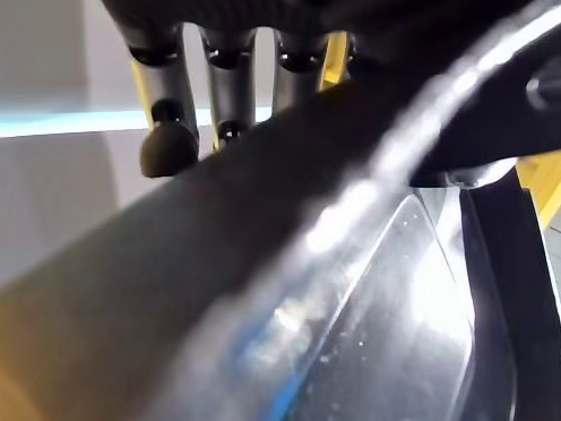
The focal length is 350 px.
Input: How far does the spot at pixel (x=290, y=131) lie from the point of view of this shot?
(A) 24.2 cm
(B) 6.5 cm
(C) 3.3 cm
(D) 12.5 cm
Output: B
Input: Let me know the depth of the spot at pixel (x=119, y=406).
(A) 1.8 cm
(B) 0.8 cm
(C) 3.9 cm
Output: C
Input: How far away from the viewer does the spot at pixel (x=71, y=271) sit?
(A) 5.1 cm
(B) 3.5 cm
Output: A
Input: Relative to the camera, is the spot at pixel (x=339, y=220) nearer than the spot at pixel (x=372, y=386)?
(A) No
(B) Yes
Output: B
